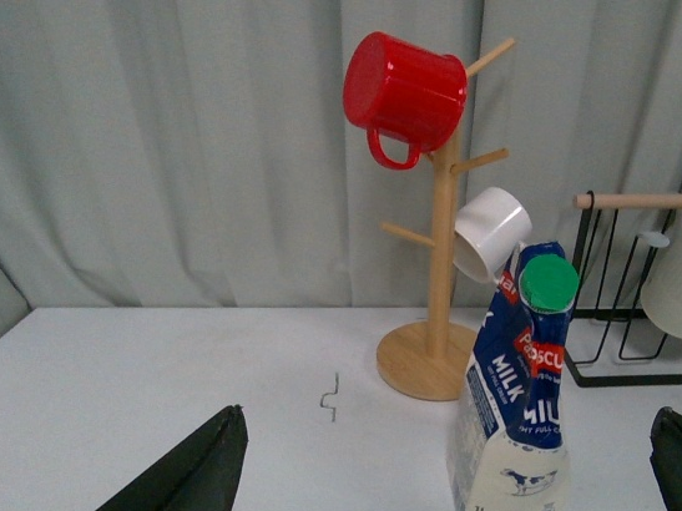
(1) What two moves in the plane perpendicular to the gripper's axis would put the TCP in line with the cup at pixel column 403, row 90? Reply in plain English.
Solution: In the gripper's own frame, pointing the fingers straight at the cup at pixel column 403, row 90 calls for a shift of 2 mm left and 28 mm up.
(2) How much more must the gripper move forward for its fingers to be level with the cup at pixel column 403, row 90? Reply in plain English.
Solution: The approach-axis offset between the TCP and the cup at pixel column 403, row 90 is 286 mm.
